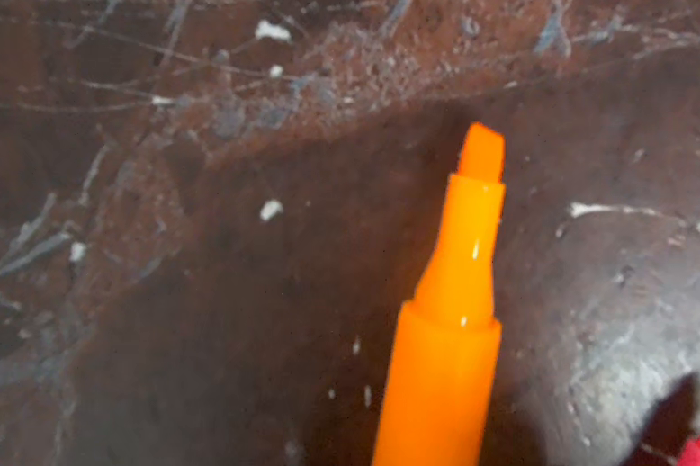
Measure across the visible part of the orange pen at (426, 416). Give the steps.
Physical size ≈ 1.5 cm
Edges: (381, 408), (483, 427)
Apparent size = √((483 − 381)² + (427 − 408)²) = 104 px
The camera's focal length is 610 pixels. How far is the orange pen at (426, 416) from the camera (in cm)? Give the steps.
Depth = focal length × physical size ÷ apparent size = 610 × 1.5 ÷ 104 = 8.8 cm
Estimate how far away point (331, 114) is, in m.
0.094
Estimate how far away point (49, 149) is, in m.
0.094
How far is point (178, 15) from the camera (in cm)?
9.3
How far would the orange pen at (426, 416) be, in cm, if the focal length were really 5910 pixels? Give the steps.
Depth = focal length × physical size ÷ apparent size = 5910 × 1.5 ÷ 104 = 85.2 cm
